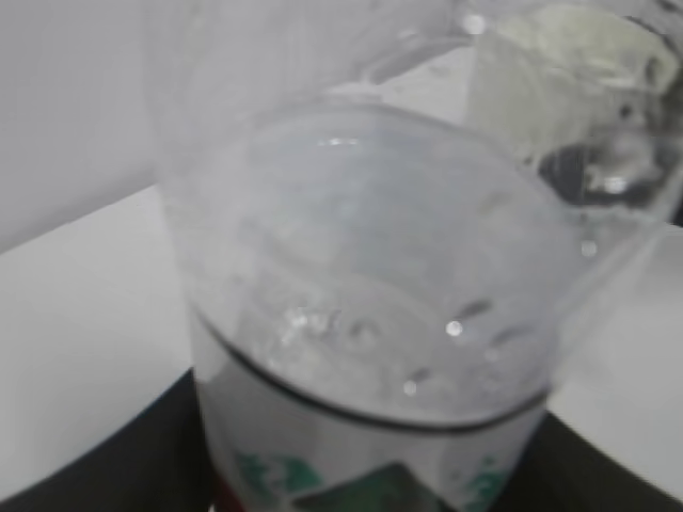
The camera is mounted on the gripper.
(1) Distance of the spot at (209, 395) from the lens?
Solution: Approximately 10.0 centimeters.
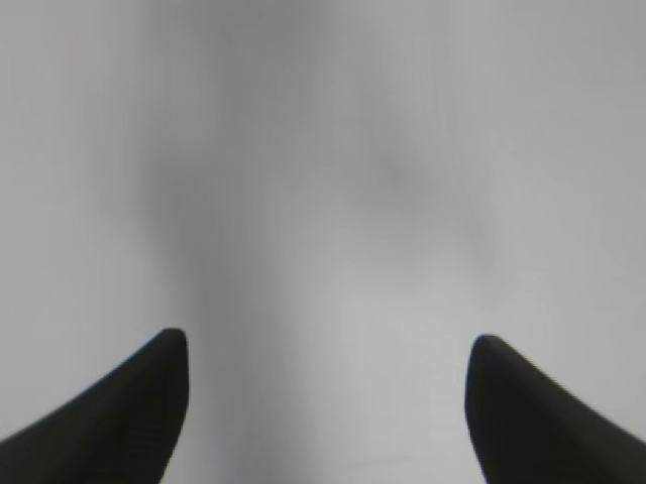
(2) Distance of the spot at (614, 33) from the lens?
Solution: Approximately 20.4 centimeters.
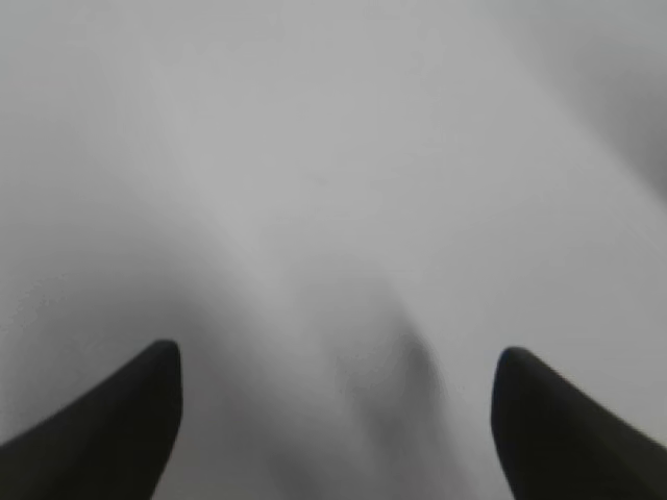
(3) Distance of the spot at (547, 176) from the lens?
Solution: Approximately 19.8 centimeters.
